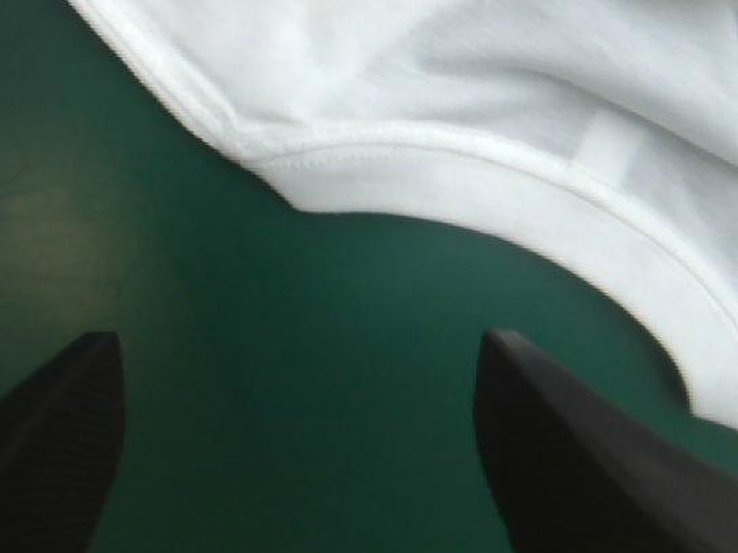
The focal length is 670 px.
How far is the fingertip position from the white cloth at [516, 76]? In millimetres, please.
about 98 mm
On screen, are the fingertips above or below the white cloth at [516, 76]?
below
